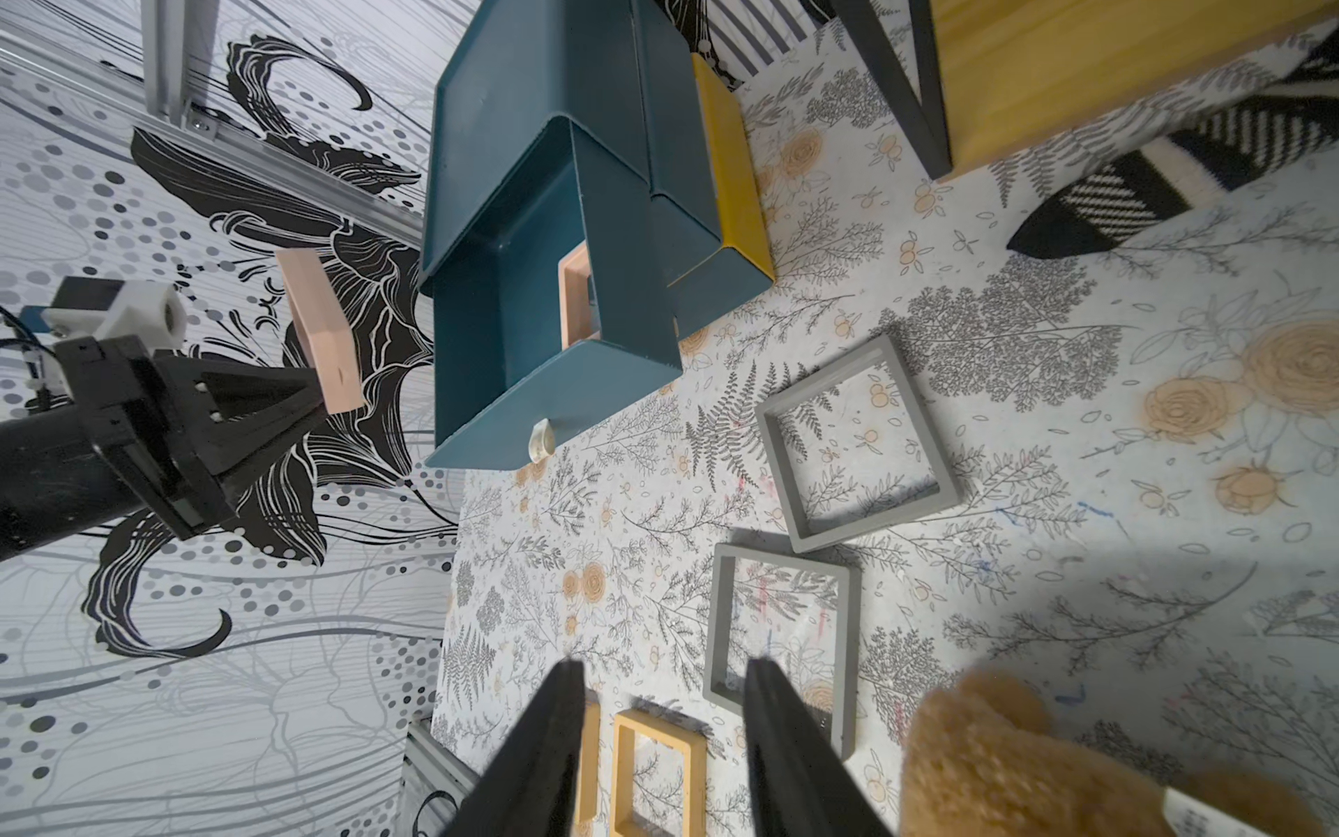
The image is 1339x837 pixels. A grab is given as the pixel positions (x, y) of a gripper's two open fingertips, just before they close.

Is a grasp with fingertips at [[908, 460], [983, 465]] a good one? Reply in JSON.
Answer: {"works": true}

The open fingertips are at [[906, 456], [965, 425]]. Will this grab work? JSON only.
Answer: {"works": true}

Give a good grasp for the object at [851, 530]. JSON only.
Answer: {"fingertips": [[900, 428], [948, 407]]}

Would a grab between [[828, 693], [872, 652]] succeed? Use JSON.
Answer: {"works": false, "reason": "slips"}

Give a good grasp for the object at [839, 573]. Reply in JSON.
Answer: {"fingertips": [[828, 650], [875, 665]]}

